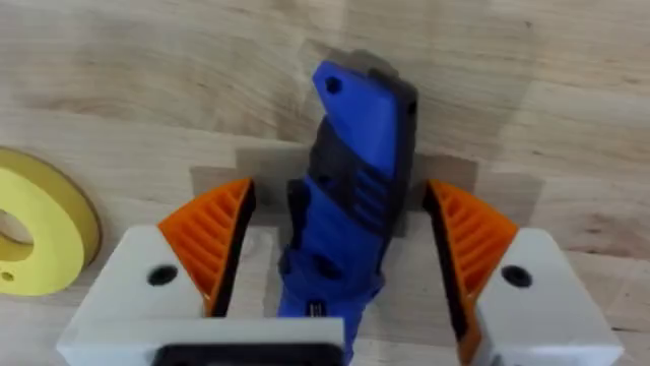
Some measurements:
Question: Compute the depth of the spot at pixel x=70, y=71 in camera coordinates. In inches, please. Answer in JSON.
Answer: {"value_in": 7.1}

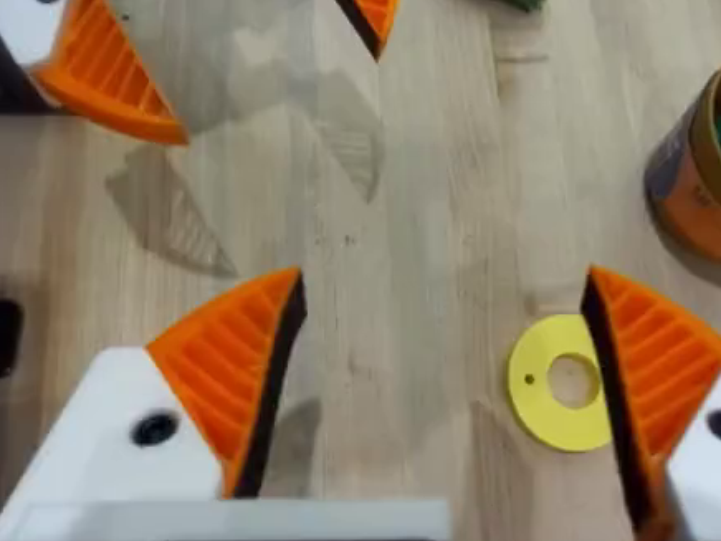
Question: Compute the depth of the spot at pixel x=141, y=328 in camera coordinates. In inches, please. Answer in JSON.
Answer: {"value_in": 15.4}

